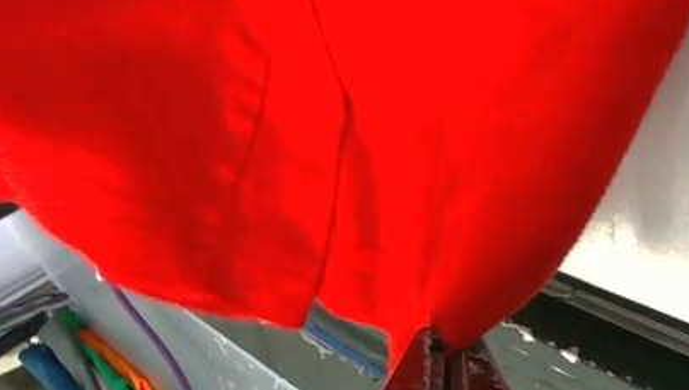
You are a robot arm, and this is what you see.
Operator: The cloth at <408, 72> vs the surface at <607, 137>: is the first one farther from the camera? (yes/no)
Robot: yes
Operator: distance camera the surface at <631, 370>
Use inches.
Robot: Its depth is about 7 in.
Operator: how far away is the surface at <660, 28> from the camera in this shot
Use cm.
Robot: Maybe 11 cm.
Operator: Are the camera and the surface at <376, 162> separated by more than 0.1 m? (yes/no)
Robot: yes
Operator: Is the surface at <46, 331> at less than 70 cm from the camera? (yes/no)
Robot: no
